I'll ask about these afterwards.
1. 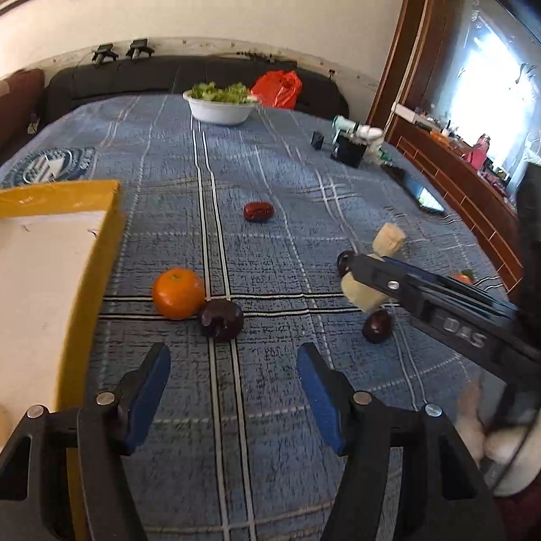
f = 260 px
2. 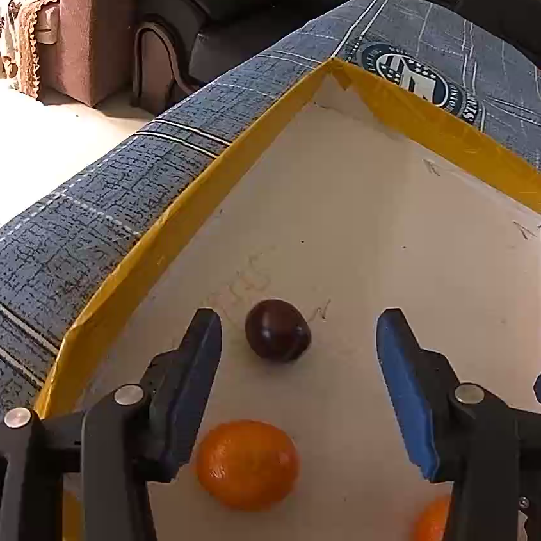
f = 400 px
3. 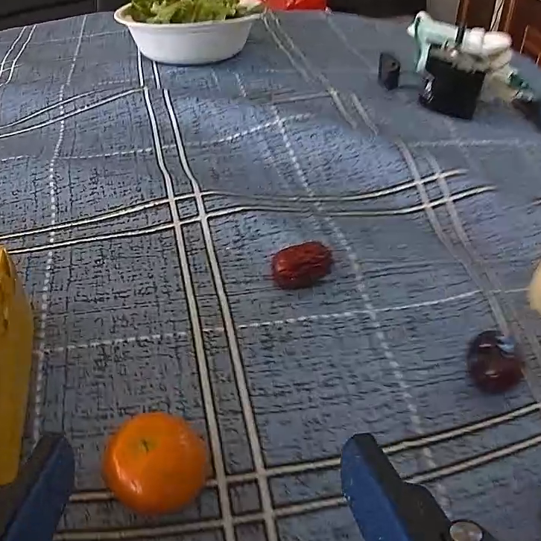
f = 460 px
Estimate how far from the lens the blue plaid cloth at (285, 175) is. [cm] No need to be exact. 28
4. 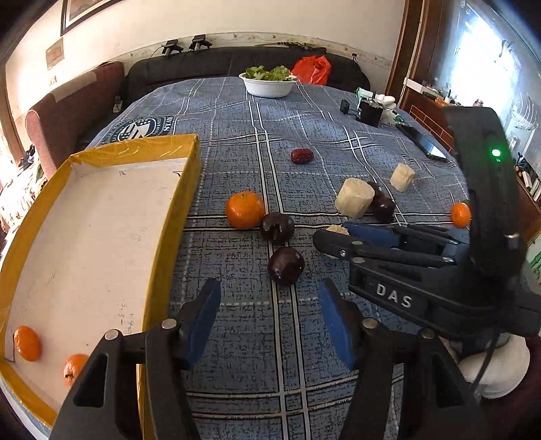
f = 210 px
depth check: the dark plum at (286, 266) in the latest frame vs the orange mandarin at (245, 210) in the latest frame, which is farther orange mandarin
